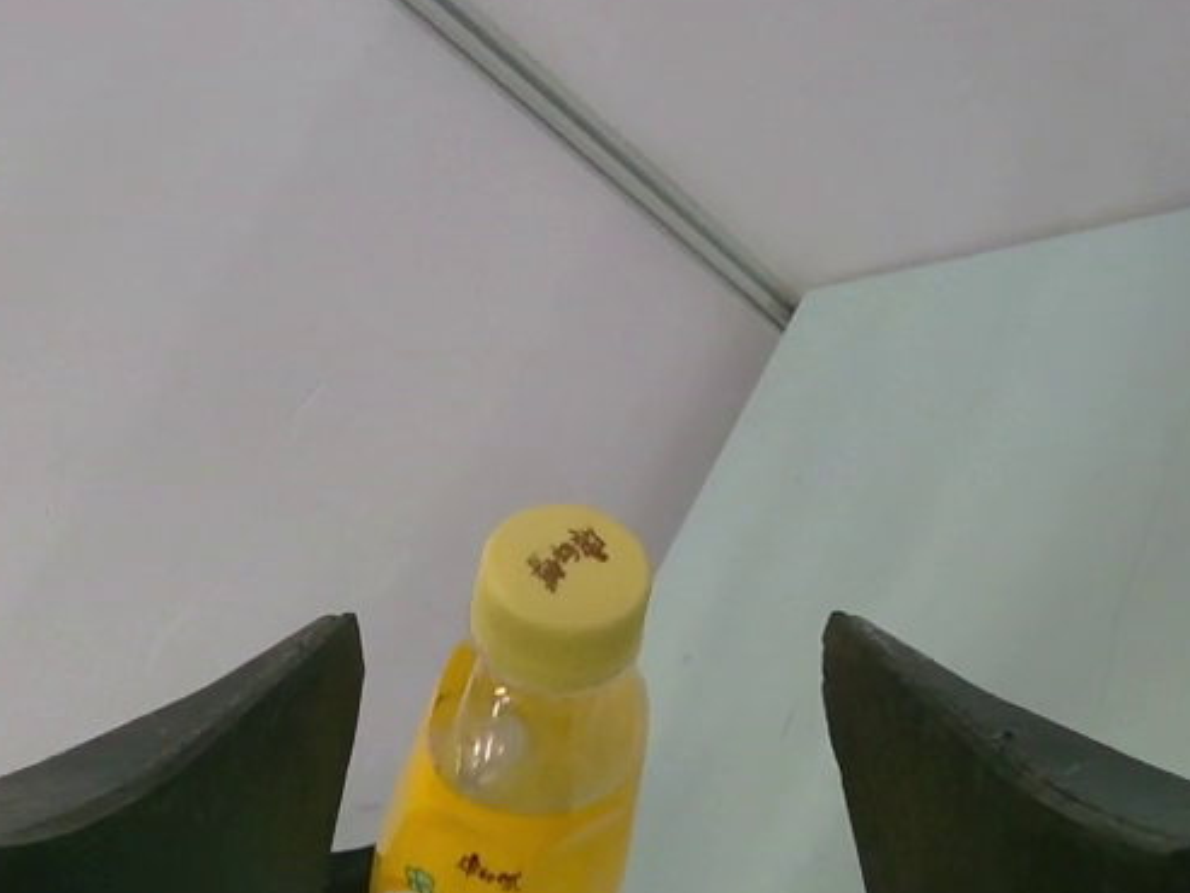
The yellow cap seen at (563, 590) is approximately 3 centimetres in width.
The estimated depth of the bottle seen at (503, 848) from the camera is 19 centimetres.
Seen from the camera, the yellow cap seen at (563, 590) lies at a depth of 16 centimetres.
